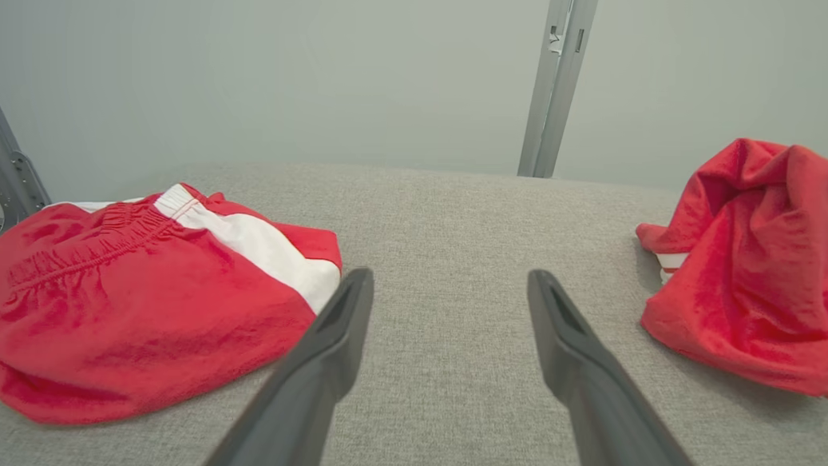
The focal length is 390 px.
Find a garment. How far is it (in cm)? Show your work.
Location: (808, 284)
Endpoints: (792, 146), (792, 390)
Size in the image = 390 - 146 = 244 px
Actual size ≈ 12.4 cm
Depth = focal length * actual size / size in the image = 390 * 12.4 / 244 = 19.8 cm
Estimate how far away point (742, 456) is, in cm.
18.5
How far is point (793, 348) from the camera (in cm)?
19.8
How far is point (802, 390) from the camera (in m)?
0.183
